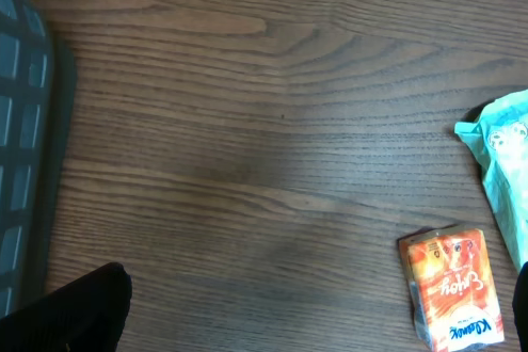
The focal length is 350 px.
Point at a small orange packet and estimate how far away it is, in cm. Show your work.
Position in the image: (444, 254)
Edge pixels: (411, 298), (493, 281)
Apparent size = √((493 − 411)² + (298 − 281)²) = 84 px
Physical size ≈ 5.4 cm
Depth = focal length × physical size / apparent size = 350 × 5.4 / 84 = 22.5 cm
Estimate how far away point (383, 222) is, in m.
0.254
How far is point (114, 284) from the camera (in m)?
0.083
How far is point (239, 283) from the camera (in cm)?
25.1
